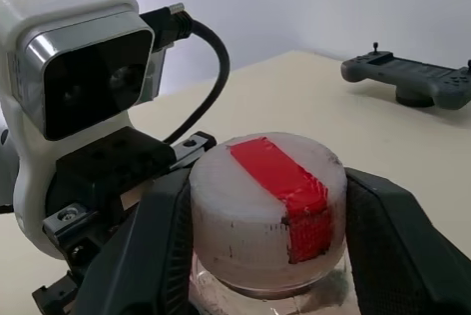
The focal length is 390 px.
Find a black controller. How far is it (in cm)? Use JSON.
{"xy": [424, 84], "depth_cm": 52.3}
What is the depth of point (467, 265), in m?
0.06
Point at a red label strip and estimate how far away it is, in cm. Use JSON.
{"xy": [302, 193], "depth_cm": 8.3}
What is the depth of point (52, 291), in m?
0.17
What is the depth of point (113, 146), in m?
0.17
